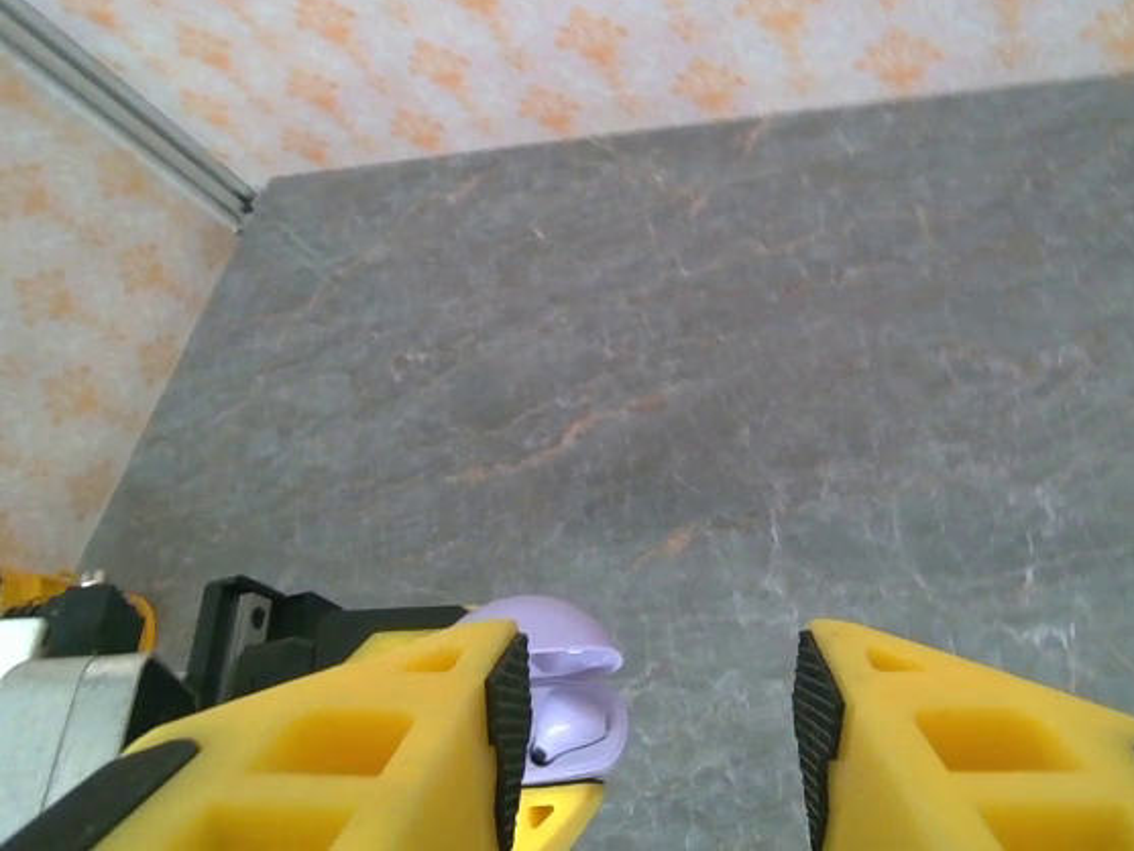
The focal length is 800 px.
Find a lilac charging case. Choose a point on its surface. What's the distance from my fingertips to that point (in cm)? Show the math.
Where the fingertips would meet: at (662, 655), depth ≈ 9.3 cm
Lilac charging case: at (581, 713), depth ≈ 18.3 cm
Ahead = object depth − fingertip depth = 18.3 − 9.3 = 9.0 cm
Right of the fingertips ≈ -1.9 cm
Down from the fingertips ≈ 4.8 cm
Straight-line distance = √(ahead² + right² + down²) = √(9.0² + (-1.9)² + 4.8²) = 10.4 cm
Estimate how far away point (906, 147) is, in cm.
56.1
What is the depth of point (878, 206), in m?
0.546
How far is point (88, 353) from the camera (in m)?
0.757
